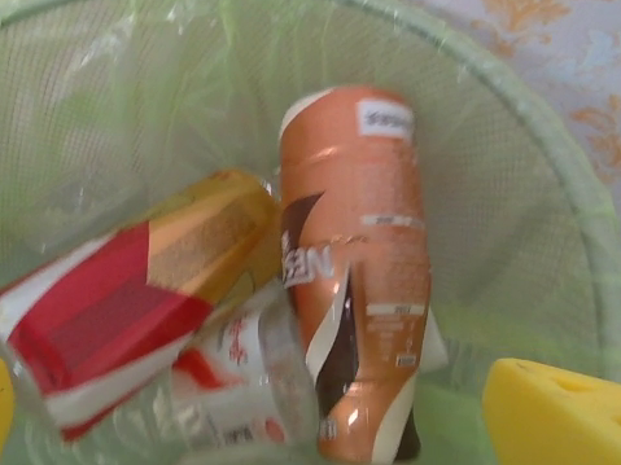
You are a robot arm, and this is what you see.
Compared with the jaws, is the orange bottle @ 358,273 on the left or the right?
right

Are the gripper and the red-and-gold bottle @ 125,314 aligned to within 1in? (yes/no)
no

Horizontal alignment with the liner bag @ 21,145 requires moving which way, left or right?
left

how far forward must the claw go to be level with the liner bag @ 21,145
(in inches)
6in

